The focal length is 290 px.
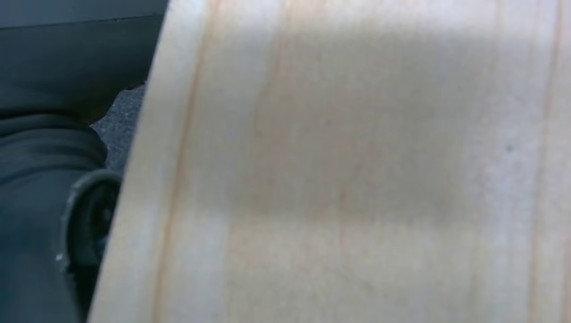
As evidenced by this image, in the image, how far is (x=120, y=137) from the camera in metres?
0.82
